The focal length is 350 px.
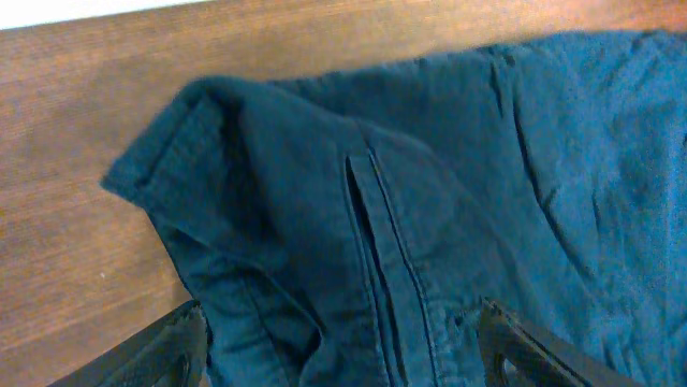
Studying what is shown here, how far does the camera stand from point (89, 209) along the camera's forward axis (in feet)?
0.52

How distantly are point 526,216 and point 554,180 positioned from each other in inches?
1.29

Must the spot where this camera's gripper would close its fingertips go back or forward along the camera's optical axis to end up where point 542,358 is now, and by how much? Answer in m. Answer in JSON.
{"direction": "back", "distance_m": 0.030}

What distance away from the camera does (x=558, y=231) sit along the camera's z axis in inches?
7.89

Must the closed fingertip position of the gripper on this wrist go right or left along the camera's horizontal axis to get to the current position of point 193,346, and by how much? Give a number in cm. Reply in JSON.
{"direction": "left", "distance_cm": 3.7}

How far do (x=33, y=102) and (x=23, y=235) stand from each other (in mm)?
65

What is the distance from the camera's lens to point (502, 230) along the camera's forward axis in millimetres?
187

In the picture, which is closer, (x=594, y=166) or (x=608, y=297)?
(x=608, y=297)

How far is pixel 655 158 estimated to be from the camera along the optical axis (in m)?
0.24

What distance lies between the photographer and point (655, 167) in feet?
0.77

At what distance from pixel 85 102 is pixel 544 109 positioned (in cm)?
25.7

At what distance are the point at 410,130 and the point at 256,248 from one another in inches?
3.99

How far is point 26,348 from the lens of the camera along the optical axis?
5.50 inches

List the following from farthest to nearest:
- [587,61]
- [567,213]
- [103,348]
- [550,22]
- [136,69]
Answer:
[550,22] > [587,61] > [567,213] > [136,69] > [103,348]

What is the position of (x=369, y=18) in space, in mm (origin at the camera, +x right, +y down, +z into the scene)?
(17, -118, 234)

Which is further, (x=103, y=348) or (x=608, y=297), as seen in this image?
(x=608, y=297)

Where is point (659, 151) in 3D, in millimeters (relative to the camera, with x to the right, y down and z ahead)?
(221, -30, 242)

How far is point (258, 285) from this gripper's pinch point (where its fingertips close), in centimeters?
7.1

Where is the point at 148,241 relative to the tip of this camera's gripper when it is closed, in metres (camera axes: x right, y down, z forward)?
(-0.091, -0.012, 0.067)

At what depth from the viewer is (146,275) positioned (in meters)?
0.16

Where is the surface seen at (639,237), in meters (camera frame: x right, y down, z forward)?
(0.180, 0.026, 0.210)

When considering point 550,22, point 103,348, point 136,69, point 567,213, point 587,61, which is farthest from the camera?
point 550,22

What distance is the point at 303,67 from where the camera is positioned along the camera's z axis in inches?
8.25

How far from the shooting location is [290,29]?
214 mm

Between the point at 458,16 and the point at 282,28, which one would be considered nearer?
the point at 282,28

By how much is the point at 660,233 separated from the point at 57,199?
0.33 meters

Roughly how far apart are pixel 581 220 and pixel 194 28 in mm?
252
